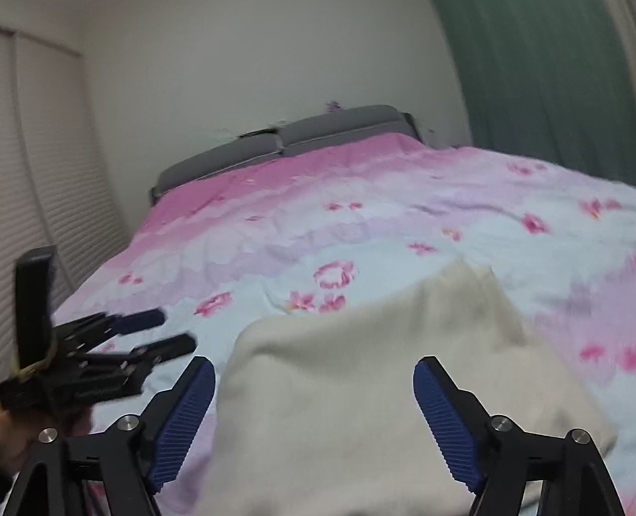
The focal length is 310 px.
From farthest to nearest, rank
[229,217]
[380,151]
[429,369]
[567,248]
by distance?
1. [380,151]
2. [229,217]
3. [567,248]
4. [429,369]

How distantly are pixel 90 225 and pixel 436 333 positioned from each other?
87.72 inches

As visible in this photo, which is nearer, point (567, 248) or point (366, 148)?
point (567, 248)

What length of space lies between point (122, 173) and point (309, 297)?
2.39 metres

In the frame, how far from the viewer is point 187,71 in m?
1.91

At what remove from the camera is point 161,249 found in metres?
1.00

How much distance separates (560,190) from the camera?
1.619 feet

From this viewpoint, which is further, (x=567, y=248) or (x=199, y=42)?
(x=199, y=42)

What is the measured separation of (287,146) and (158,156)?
1038 millimetres

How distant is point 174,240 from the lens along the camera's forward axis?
41.18 inches

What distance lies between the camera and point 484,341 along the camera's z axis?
9.48 inches

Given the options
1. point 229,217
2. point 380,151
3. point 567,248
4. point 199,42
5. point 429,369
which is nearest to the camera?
point 429,369

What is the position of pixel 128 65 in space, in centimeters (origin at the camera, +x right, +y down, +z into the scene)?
(-149.8, -158.3, 178.5)

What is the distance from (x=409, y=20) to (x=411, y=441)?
2.79 meters

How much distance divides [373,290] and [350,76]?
7.235ft

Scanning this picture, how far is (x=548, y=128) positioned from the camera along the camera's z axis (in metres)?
1.35

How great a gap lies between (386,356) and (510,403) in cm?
11.5

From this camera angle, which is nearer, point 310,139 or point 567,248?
point 567,248

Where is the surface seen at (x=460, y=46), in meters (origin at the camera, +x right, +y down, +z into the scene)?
(1.090, -1.634, 1.784)

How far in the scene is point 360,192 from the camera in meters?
0.82

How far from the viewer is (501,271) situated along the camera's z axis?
0.37m

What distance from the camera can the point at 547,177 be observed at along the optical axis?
593mm

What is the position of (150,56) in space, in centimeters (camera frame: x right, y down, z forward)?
(-129.9, -161.6, 180.4)
